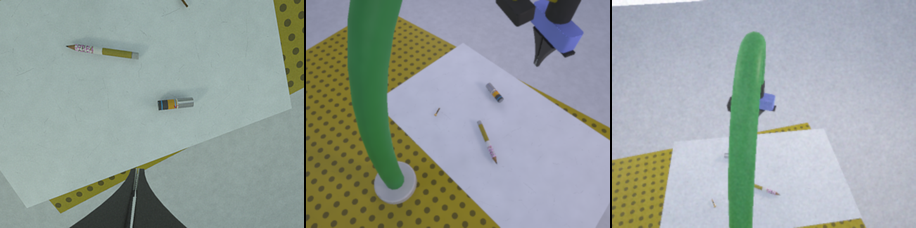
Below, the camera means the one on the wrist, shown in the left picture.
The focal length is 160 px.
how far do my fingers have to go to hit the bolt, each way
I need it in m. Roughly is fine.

right 0.07 m, up 0.21 m, forward 0.16 m

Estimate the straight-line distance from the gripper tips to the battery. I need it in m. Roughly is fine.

about 0.16 m

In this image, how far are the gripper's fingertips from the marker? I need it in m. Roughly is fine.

about 0.21 m

